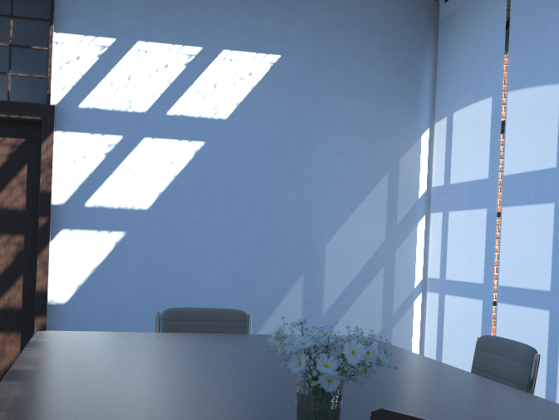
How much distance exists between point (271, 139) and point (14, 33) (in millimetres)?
2410

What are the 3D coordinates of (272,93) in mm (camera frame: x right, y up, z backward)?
(-71, 1075, -6917)

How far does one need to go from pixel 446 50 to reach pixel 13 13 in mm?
3899

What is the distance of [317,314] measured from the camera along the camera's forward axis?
6.94 metres

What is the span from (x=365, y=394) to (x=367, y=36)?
5277 mm

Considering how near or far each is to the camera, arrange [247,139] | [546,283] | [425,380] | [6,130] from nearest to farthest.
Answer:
[425,380]
[546,283]
[6,130]
[247,139]

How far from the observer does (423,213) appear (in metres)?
7.24

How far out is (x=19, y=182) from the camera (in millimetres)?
6398

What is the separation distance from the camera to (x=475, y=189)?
6329mm

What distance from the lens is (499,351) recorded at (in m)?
3.30

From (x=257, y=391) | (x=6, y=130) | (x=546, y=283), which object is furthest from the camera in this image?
(x=6, y=130)

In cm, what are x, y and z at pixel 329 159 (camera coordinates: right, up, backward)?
(47, 48, -703)

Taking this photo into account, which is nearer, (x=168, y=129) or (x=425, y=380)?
(x=425, y=380)

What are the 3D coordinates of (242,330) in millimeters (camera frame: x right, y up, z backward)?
(-212, -700, -4238)

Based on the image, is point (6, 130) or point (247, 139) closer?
point (6, 130)

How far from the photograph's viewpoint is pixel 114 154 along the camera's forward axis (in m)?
6.55

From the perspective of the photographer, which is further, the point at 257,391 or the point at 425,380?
the point at 425,380

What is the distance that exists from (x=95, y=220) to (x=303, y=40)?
2.55m

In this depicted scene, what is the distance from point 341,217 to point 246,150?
1112 mm

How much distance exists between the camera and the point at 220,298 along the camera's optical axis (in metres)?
6.72

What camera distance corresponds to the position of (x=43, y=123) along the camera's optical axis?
633cm

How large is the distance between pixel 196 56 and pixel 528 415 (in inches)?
204

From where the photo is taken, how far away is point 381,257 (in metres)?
7.11
